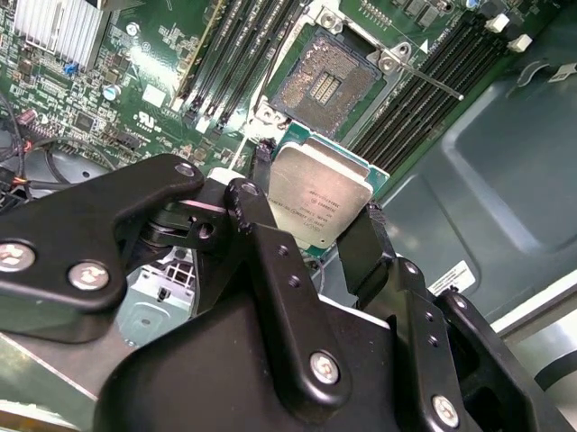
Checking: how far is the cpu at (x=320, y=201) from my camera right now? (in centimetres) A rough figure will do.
15 cm
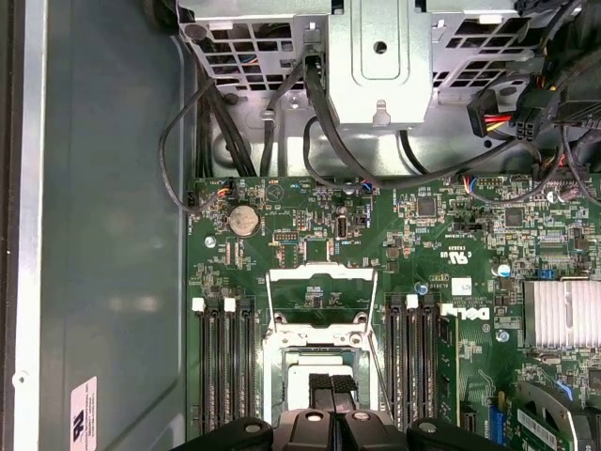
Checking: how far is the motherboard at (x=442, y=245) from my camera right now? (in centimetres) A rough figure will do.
25 cm
